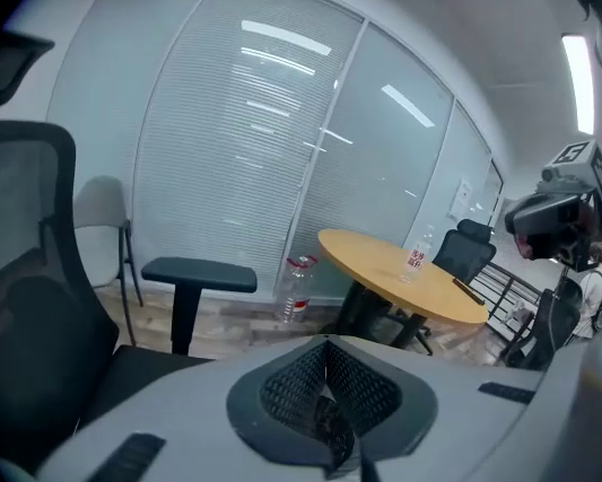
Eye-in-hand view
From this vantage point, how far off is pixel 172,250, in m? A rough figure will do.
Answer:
1.06 m
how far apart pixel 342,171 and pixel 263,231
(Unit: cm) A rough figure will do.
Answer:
69 cm
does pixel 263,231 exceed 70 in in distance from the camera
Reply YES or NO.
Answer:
NO
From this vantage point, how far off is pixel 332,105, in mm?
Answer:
956 mm
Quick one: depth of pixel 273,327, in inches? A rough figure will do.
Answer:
44 in
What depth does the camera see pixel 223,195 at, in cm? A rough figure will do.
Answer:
104 cm
